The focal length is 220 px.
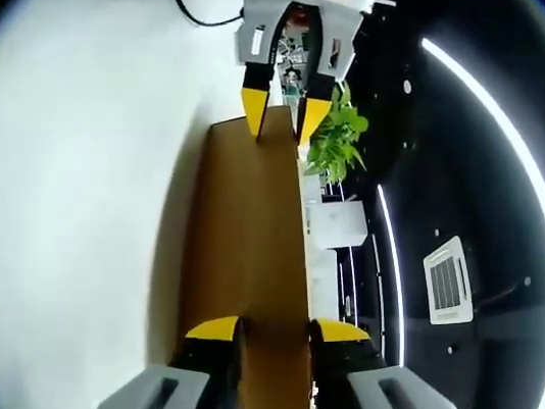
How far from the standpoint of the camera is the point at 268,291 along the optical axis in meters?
0.119

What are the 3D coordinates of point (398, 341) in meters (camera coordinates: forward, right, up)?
(2.952, 2.435, -2.531)

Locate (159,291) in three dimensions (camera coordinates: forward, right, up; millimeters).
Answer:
(120, -75, -56)

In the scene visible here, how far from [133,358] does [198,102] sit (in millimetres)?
230

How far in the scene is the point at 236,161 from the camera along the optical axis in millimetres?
175

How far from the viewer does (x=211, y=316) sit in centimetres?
11.6

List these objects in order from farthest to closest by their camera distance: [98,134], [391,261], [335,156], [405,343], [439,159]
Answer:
[391,261], [405,343], [439,159], [335,156], [98,134]

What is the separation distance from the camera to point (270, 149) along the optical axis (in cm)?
17.6

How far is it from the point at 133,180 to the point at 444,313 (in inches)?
119.69

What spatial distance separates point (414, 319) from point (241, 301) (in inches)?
151.14

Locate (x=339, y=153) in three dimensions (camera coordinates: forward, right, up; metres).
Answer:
(0.715, 0.233, 0.181)

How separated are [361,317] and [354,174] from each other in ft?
12.087

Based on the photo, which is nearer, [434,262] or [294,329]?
[294,329]

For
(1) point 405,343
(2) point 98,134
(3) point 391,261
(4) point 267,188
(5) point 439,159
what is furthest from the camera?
(3) point 391,261

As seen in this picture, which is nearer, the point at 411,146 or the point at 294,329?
the point at 294,329

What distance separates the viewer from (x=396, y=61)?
8.081 ft

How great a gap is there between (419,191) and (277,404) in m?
3.400

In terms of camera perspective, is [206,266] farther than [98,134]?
Yes

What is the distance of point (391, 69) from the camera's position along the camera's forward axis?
268.7cm

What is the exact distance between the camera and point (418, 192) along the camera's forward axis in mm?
2688

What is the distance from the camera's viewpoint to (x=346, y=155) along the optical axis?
28.13 inches

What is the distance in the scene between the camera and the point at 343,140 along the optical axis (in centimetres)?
70.7

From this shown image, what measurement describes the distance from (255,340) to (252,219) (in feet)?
0.255
